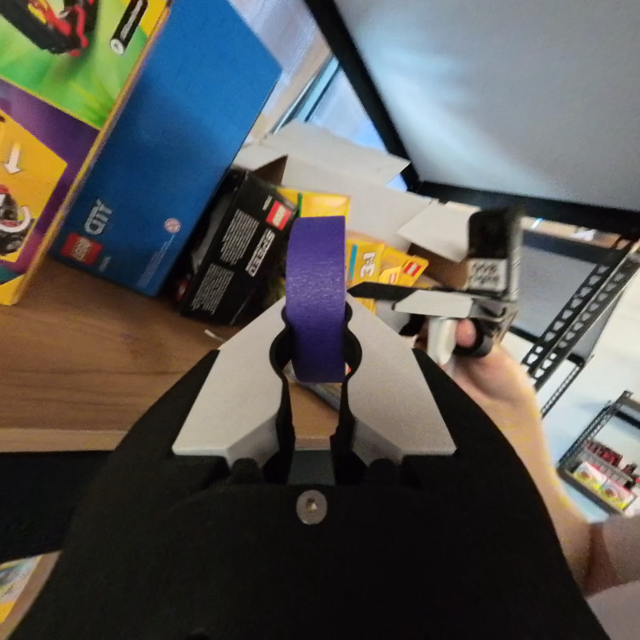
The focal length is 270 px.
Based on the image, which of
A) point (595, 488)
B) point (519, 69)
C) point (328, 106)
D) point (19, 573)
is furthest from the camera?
point (595, 488)

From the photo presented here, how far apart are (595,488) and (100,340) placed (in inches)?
102.41

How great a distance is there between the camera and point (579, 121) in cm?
48.2

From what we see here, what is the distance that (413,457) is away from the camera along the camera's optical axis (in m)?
0.062

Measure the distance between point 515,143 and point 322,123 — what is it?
477 mm

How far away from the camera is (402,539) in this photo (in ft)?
0.151

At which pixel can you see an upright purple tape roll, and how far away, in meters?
[316, 298], 0.111 meters

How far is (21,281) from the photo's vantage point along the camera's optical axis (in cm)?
13.0

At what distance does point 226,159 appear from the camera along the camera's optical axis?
0.226 meters

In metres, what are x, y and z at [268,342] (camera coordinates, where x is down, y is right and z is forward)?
(0.008, -0.019, 0.098)

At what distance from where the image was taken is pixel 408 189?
0.956 metres

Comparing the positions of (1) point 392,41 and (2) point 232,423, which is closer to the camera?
(2) point 232,423

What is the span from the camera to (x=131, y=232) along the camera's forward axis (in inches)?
8.51

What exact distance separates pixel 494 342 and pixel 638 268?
27.32 inches

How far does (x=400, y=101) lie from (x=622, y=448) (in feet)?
9.314

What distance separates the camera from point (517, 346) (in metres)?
2.280

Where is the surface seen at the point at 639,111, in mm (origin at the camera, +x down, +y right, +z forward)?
(-325, 496, 417)

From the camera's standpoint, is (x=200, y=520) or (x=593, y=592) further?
(x=593, y=592)

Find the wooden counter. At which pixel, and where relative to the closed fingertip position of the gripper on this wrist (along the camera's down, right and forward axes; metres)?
(86, 363), offset (0.035, -0.111, -0.024)
